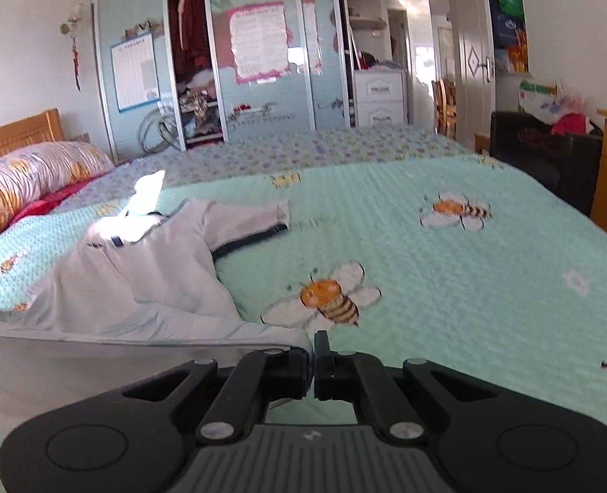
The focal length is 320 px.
The mint-green bee-print bedspread located at <464, 281>: less than 0.5 ft from camera? (Y/N) N
Measured from the camera, is the sliding-door wardrobe located at <260, 66> farther than the white polo shirt located at <140, 276>? (Y/N) Y
Could you estimate how far point <134, 84> is from the camera? 7 ft
Could you estimate how much farther point <242, 47> is from the camera than the printed bee located at <325, 298>? 6 ft
